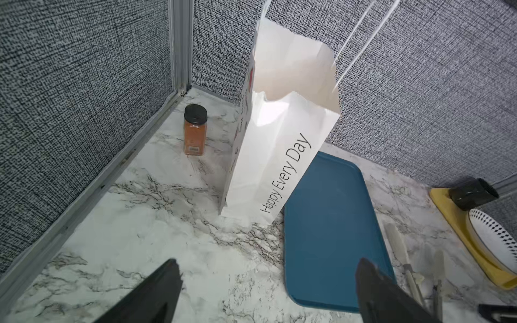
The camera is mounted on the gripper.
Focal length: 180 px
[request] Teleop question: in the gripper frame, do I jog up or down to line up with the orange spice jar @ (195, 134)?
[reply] down
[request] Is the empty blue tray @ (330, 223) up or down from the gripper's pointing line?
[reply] down
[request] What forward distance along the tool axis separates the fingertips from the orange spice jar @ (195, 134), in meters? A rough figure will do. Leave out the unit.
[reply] 0.29
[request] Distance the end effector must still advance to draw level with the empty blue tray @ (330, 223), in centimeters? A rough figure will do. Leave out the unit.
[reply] 26
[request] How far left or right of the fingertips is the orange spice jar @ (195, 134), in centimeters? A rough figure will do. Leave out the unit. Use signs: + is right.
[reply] -14
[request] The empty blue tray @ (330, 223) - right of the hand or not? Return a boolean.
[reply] True
